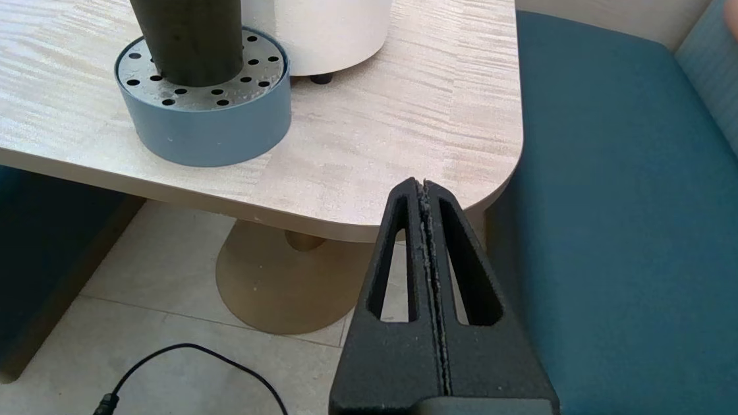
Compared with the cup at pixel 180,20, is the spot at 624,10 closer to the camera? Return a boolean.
false
